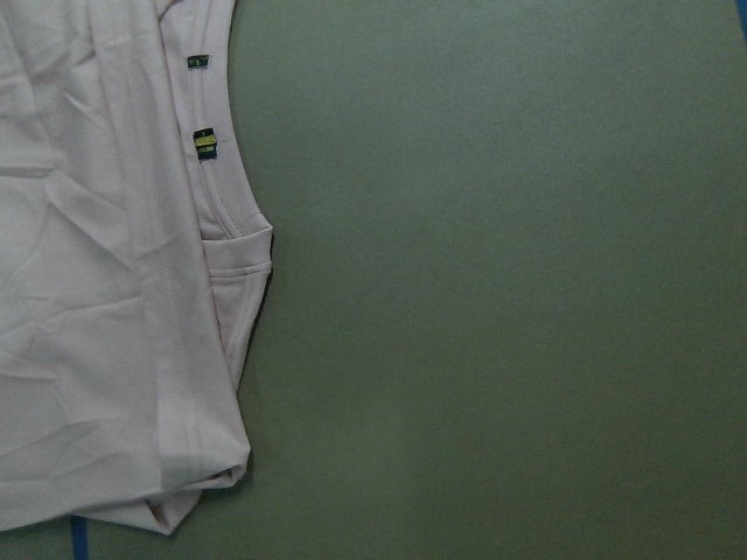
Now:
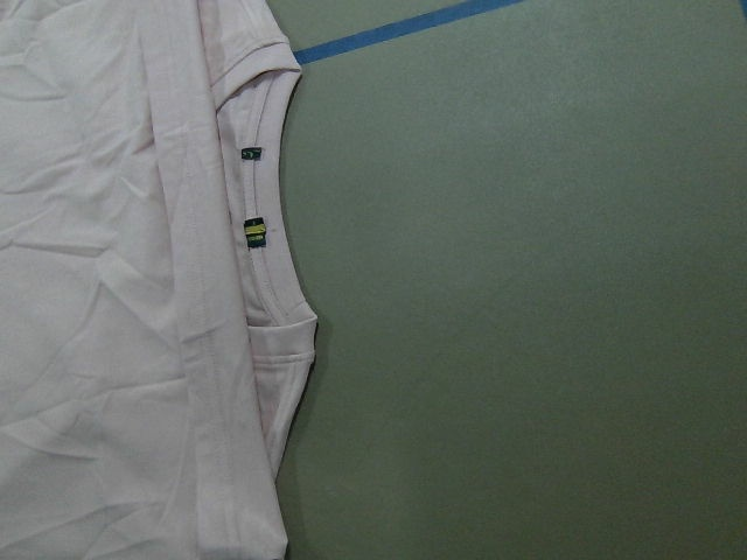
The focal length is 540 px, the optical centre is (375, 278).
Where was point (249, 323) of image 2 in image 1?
[203, 237]
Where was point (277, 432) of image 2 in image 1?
[236, 344]
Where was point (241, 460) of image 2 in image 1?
[200, 373]
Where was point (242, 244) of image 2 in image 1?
[192, 157]
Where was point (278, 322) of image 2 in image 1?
[233, 235]
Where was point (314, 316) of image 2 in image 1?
[269, 227]
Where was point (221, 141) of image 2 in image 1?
[165, 50]
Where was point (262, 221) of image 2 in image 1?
[211, 131]
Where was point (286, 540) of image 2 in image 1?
[248, 447]
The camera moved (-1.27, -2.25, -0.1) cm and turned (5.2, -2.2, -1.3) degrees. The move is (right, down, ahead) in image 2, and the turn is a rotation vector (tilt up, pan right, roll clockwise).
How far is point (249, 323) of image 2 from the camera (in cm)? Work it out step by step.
In image 1: (203, 237)
Lens distortion: small
Without the rotation = (203, 237) rotated by (-5.2, 2.2, 1.3) degrees = (226, 283)
Disparity in y = 283 − 323 = -40 px
Pixels from centre = 283 − 278 = 5 px
Depth = (focal length × move down − pixels from centre × move ahead) ÷ disparity = (540 × (-2.25) − 5 × (-0.1)) ÷ (-40) = (-1215 − (-0.5)) ÷ (-40) = -1214.5 ÷ (-40) = 30.4 cm
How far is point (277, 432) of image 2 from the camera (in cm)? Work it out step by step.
In image 1: (236, 344)
Lens distortion: small
Without the rotation = (236, 344) rotated by (-5.2, 2.2, 1.3) degrees = (254, 391)
Disparity in y = 391 − 432 = -41 px
Pixels from centre = 391 − 278 = 113 px
Depth = (focal length × move down − pixels from centre × move ahead) ÷ disparity = (540 × (-2.25) − 113 × (-0.1)) ÷ (-41) = (-1215 − (-11.3)) ÷ (-41) = -1203.7 ÷ (-41) = 29.4 cm
